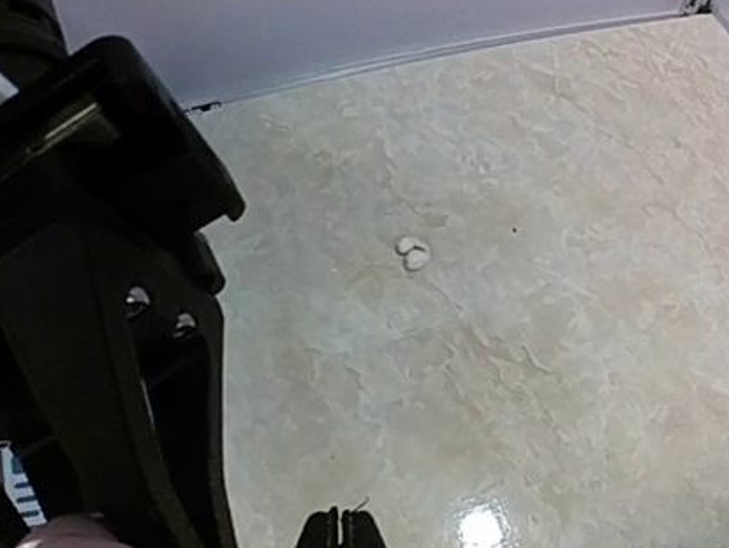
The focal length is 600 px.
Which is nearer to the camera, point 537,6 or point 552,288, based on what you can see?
point 552,288

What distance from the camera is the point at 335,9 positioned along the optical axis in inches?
21.33

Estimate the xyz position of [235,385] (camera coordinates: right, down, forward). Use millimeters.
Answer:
(-91, 80, 416)

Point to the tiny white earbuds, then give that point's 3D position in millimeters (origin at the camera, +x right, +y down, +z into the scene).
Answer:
(416,252), at (40, -16, 463)

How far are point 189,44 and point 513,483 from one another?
0.468 m

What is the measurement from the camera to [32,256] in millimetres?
83

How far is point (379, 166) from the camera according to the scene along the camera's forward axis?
0.504 m

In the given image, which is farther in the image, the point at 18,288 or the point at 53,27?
the point at 53,27

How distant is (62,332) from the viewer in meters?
0.083

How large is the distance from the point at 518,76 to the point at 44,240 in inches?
21.58

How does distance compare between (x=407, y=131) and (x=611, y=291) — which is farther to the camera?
(x=407, y=131)

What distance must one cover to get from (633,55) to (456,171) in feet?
0.893

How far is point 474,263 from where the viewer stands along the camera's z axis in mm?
463

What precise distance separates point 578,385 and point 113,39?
399mm

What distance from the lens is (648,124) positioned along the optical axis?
533 millimetres

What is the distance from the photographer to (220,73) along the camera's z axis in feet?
1.866

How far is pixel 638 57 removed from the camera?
1.896 ft

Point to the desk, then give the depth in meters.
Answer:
(594,143), 0.519 meters

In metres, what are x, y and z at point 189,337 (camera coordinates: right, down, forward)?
(-0.038, 0.014, 0.126)
